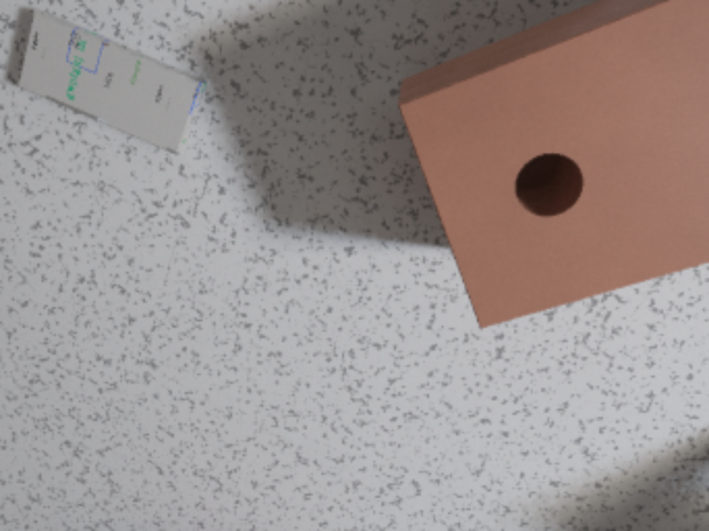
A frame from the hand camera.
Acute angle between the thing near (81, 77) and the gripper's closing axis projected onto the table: 22°
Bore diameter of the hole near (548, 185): 2 centimeters
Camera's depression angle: 68°
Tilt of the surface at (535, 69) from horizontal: 0°
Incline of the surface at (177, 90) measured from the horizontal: 1°
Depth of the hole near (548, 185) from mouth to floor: 3 centimeters
